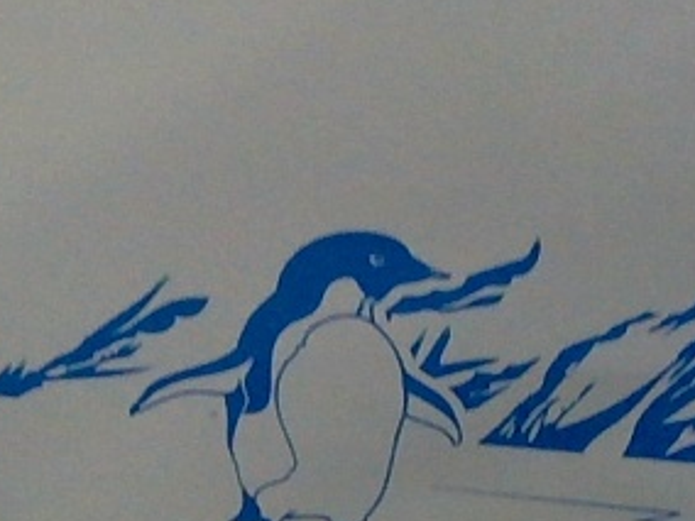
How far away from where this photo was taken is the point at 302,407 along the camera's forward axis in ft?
0.995

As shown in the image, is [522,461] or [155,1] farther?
[522,461]

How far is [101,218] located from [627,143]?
14.3 centimetres

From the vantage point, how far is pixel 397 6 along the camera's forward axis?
0.240m

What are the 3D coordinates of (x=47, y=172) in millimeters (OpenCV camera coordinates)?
(-83, -24, 266)

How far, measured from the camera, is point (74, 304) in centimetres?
28.8

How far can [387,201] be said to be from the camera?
0.876 feet

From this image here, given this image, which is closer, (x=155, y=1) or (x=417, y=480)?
(x=155, y=1)

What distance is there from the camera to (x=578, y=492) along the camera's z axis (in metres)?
0.314

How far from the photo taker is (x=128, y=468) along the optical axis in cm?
32.1

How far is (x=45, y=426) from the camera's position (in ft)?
1.031

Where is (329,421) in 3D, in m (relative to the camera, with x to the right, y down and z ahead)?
(-0.006, 0.051, 0.305)

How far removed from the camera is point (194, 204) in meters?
0.269

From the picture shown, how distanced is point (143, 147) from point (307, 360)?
81 millimetres

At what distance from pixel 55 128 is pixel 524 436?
0.167 metres

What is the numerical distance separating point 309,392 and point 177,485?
6.2 cm

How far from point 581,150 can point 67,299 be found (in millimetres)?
152

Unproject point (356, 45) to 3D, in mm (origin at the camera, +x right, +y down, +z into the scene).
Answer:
(2, -54, 245)

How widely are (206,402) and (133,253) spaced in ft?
0.184

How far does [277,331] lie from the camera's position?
290mm
